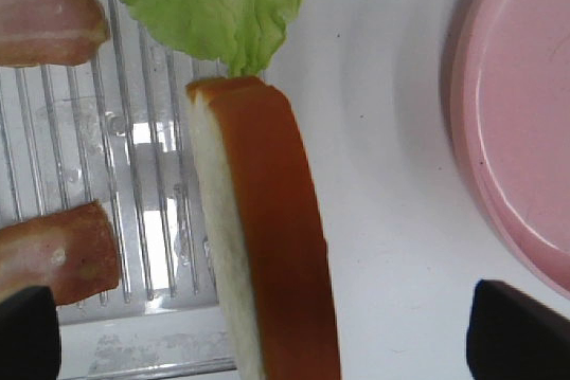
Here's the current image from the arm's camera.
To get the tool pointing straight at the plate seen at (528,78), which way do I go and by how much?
Right by 13cm and up by 3cm

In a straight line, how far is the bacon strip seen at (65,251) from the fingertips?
15cm

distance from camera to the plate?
25cm

